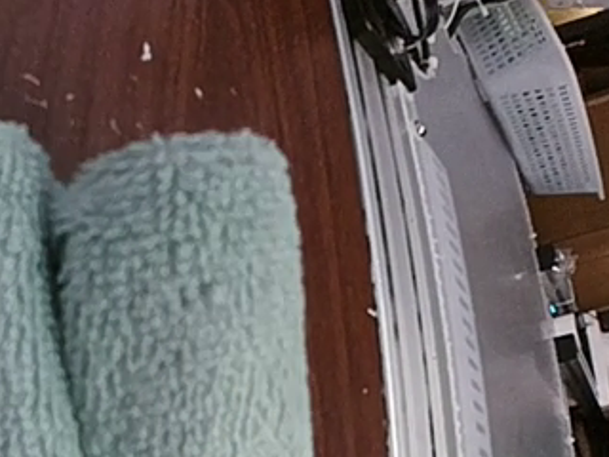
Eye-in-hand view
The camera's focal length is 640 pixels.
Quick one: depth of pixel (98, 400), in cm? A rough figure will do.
The camera is 7cm from pixel (98, 400).
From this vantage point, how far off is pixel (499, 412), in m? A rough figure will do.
Its depth is about 0.35m.
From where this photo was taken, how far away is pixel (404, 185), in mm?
The camera is 309mm from pixel (404, 185).
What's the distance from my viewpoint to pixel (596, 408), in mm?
The depth is 844mm.
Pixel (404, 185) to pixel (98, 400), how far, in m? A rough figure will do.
~0.25m
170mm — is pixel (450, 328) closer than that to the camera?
No
